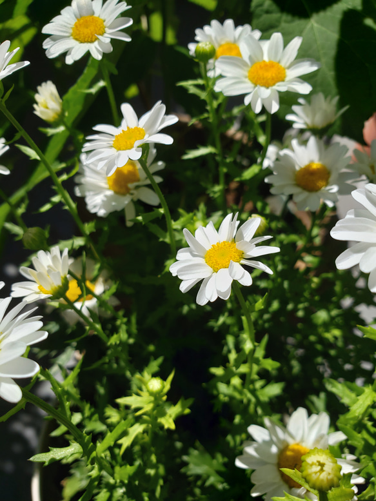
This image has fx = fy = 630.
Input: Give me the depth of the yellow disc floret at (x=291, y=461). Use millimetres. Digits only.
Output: 188
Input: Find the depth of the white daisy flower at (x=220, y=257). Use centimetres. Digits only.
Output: 16.3
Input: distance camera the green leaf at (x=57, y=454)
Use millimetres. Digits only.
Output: 174
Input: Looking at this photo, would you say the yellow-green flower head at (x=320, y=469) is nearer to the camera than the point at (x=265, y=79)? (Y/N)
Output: Y
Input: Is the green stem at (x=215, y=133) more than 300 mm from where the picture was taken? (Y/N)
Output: N
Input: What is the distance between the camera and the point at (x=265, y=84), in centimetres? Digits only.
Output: 19.8
